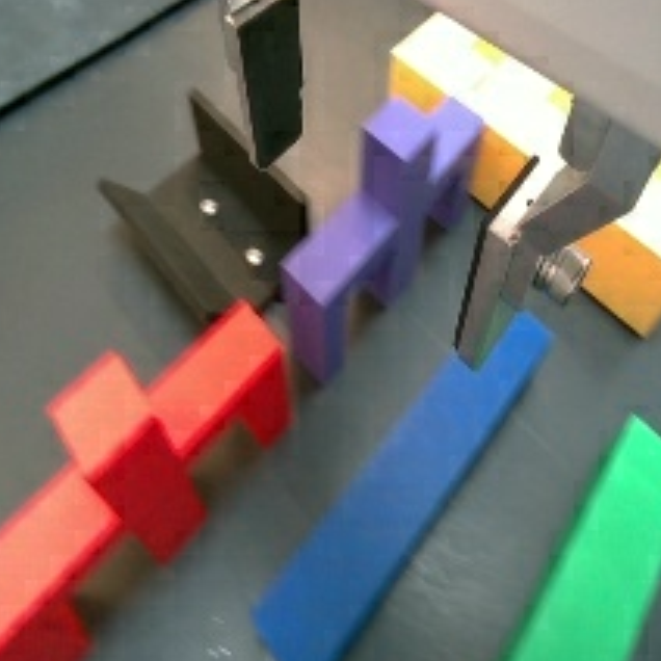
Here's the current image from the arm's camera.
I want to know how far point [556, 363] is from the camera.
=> 31.6 cm.
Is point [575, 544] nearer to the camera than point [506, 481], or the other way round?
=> Point [575, 544].
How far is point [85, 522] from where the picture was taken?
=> 20.7 cm.
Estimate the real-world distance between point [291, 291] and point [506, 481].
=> 15.0 cm.
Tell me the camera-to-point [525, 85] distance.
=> 35.2 cm.
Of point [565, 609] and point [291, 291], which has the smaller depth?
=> Point [565, 609].
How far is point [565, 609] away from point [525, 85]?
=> 26.9 cm.
